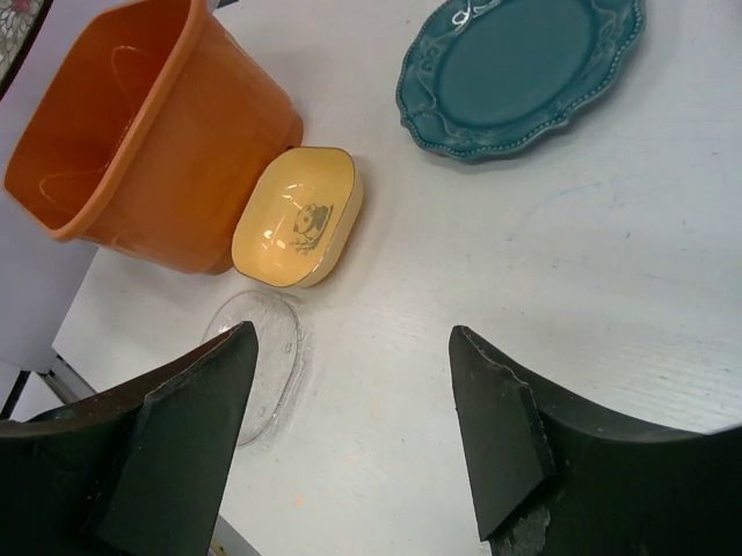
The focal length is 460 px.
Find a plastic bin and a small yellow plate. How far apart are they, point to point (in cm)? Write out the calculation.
Plastic bin: at (155, 130), depth ~ 39.6 cm
Small yellow plate: at (292, 232), depth ~ 47.6 cm
Offset across the image ~ 13.5 cm
Depth offset = 47.6 - 39.6 = 8.0 cm
Straight-line distance = sqrt(offset across the image**2 + depth offset**2) = sqrt(13.5**2 + 8.0**2) = 15.7 cm
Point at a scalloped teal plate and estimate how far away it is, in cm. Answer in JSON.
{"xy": [499, 72], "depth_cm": 38.5}
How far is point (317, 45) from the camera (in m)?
0.581
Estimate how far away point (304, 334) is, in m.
0.421
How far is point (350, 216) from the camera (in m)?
0.409
